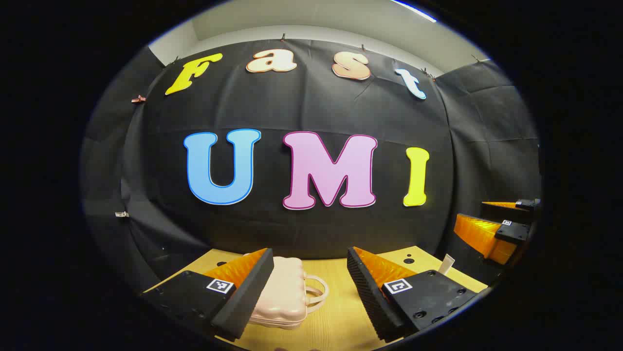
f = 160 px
Work out how far point (255, 92) is from the camera's viewpoint. (Unit: inches) No need to be exact.
21
Work out how far point (390, 266) is from the camera's viewpoint. (Unit: inches) No need to be exact.
4
Work out how far point (435, 130) is from the camera's viewpoint. (Unit: inches) No need to be exact.
27
Work out how far point (247, 113) is from the camera's viewpoint. (Unit: inches) No need to be exact.
21
Work out how far point (433, 226) is from the camera's viewpoint. (Unit: inches) No need to be exact.
29
Work out how far point (224, 185) is from the camera's viewpoint. (Unit: inches) No need to be exact.
21
what depth is point (338, 278) at
(Unit: inches) No need to be exact.
21
How far would I have to move to get from point (255, 92) to point (390, 266) in a straight line, in inches? No need to be exact.
28
